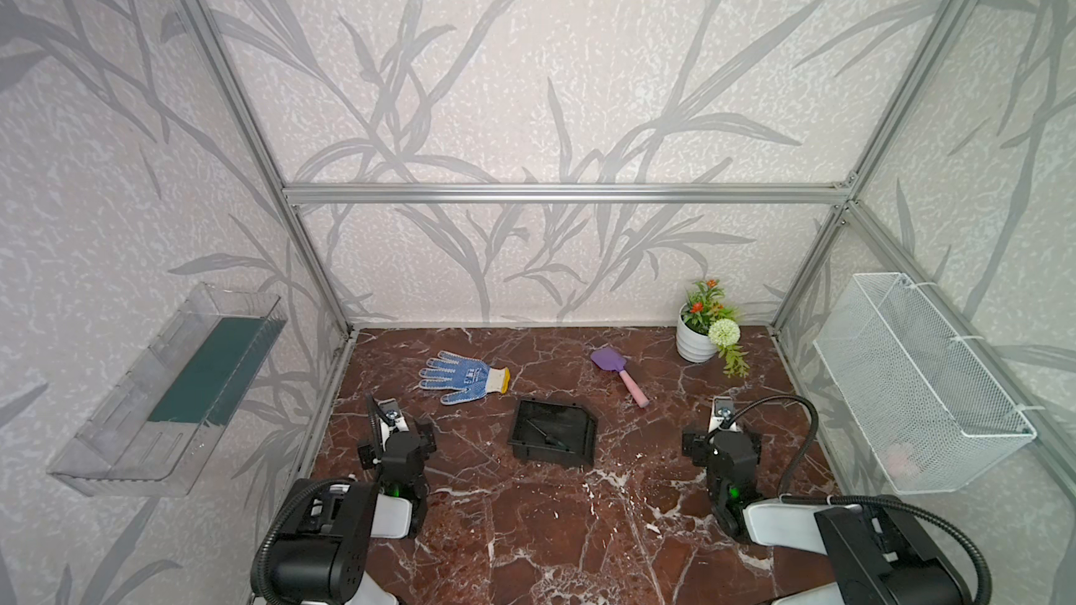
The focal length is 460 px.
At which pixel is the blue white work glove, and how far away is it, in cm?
(467, 379), 111.7 cm
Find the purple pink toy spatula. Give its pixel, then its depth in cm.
(605, 356), 116.9 cm
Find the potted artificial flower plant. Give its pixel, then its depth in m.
(710, 327), 1.037 m
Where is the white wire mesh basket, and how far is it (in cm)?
(938, 418), 63.6 cm
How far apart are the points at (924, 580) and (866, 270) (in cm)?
72.6
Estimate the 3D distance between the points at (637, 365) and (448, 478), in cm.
53.6
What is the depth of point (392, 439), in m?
0.748
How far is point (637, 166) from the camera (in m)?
0.948
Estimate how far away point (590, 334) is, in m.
1.220
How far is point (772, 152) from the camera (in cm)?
92.5
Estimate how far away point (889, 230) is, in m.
0.894
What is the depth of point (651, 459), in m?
0.989
